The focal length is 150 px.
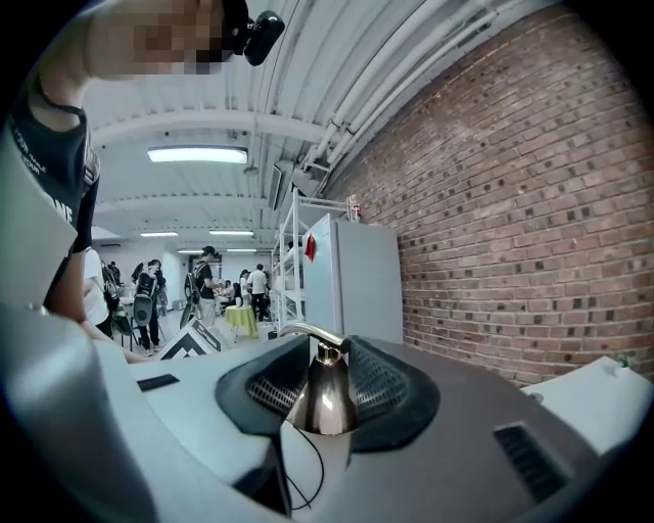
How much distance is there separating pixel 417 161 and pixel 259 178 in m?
2.485

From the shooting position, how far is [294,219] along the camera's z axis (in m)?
1.317

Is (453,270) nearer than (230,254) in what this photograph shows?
Yes

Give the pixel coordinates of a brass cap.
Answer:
(322,396)

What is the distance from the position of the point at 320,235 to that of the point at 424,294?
779 mm

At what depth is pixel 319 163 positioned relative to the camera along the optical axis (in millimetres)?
1776

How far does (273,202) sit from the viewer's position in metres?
2.734

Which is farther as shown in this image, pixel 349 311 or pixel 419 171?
pixel 419 171

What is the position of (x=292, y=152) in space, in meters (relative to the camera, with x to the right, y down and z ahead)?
(-0.505, -1.547, 1.916)

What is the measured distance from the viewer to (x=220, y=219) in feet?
11.676

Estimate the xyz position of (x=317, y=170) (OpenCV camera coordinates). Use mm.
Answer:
(-144, -1206, 1875)

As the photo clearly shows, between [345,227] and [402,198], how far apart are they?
22.85 inches

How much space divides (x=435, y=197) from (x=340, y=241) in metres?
0.679

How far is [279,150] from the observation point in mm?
1843

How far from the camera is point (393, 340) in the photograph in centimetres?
94.1

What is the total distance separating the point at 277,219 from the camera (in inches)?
158.93

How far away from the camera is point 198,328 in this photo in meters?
0.152
